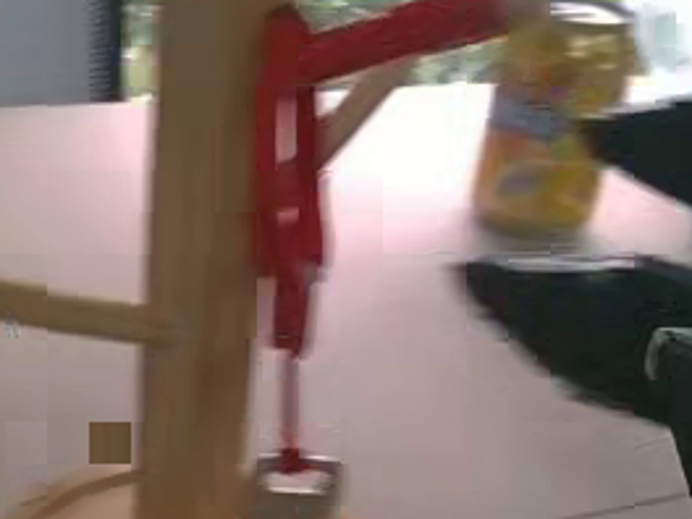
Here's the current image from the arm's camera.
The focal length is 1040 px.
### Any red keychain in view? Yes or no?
Yes.

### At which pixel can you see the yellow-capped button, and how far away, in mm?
Yellow-capped button not found.

